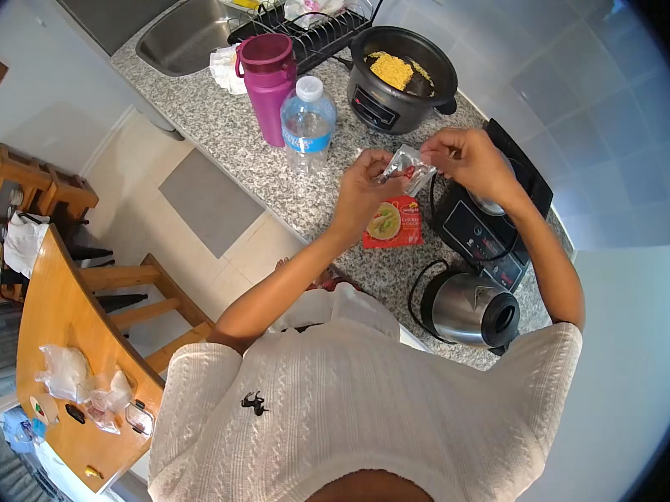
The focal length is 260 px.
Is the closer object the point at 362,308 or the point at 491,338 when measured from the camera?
the point at 491,338

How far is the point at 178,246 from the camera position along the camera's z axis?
1225 mm

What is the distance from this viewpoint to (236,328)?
0.305 m

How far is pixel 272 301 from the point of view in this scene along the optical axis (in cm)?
31.3

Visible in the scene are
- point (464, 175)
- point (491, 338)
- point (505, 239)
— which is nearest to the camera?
point (464, 175)

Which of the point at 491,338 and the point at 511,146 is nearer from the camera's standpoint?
the point at 491,338

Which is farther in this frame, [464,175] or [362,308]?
[362,308]

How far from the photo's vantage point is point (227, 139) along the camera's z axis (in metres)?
0.482

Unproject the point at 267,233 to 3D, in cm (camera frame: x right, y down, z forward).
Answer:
(-33.5, -8.7, 125.8)

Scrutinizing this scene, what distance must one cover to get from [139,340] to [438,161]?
1612 millimetres

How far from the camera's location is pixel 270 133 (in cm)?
45.2

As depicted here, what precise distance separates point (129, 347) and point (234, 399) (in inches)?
21.09

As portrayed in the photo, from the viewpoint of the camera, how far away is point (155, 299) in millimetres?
1142

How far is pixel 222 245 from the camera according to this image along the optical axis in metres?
1.248

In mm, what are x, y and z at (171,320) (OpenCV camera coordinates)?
(-835, 368, 1100)

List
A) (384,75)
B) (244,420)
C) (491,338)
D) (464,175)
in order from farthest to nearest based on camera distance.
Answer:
(384,75) > (491,338) > (464,175) > (244,420)

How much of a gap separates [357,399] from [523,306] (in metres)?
0.617

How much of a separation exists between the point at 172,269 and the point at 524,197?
1.485m

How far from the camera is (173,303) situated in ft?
3.698

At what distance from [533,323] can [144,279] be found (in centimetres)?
157.5

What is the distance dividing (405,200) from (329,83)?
32.7 cm

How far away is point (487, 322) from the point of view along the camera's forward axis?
0.351m

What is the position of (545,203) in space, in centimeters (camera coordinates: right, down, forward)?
(58.4, -12.6, 52.5)
